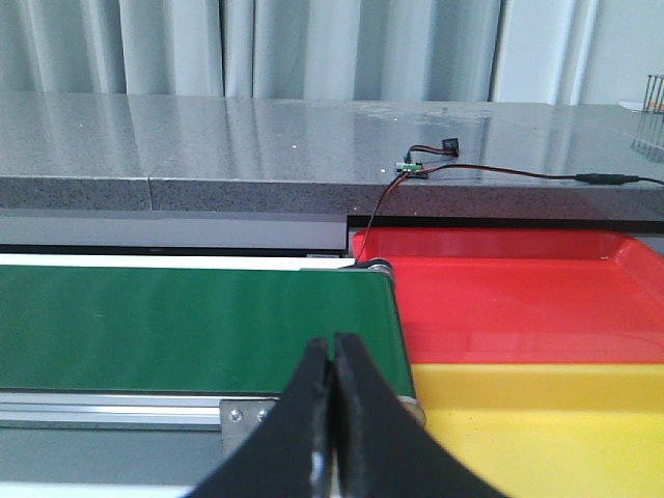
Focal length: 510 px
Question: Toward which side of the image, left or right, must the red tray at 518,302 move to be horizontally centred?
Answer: left

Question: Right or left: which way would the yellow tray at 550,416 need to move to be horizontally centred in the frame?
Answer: left

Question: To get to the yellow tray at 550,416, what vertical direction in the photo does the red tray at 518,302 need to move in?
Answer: down

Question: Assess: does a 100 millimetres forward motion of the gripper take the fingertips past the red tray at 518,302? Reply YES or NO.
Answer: NO.

